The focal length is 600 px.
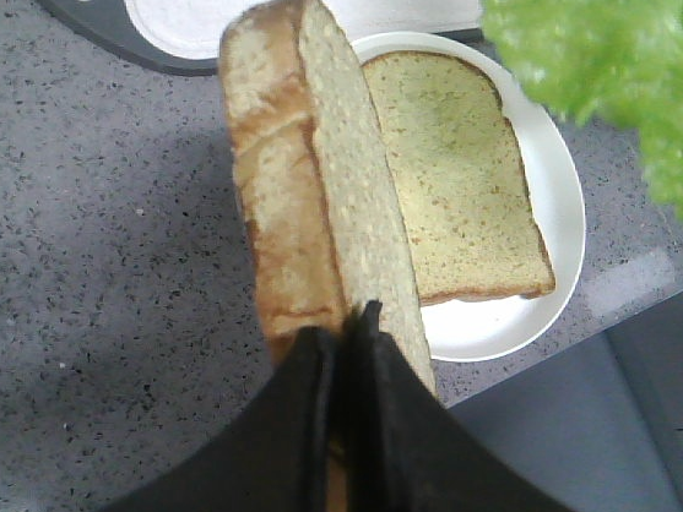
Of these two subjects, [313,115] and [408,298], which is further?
[408,298]

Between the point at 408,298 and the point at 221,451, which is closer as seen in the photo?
the point at 221,451

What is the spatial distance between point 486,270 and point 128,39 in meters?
0.210

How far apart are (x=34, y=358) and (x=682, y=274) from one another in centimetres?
37.7

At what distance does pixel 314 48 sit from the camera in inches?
5.25

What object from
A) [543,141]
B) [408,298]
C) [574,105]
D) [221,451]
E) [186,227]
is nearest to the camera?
[221,451]

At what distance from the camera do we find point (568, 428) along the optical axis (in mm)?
1225

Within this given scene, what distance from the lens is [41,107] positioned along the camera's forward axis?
0.271 m

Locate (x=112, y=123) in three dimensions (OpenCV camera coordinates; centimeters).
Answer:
(-10.7, -6.2, 28.1)

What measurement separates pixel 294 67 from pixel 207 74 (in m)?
0.200

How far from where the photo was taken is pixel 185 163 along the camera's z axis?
0.949ft

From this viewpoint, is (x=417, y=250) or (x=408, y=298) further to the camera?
(x=417, y=250)

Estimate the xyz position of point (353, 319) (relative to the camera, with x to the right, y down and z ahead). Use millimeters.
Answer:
(2, 13, 120)

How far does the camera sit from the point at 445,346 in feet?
1.003

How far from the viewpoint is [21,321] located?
0.247 metres

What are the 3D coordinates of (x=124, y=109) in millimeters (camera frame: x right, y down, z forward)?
(-102, -69, 285)

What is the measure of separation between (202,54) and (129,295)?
126mm

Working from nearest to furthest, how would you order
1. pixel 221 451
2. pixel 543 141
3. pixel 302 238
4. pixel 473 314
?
pixel 221 451, pixel 302 238, pixel 473 314, pixel 543 141

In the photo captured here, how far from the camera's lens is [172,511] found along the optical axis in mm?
60

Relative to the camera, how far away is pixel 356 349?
0.382 ft

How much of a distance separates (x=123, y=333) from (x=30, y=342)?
0.035 m

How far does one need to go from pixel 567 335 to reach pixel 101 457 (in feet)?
0.818

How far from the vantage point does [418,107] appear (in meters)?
0.322
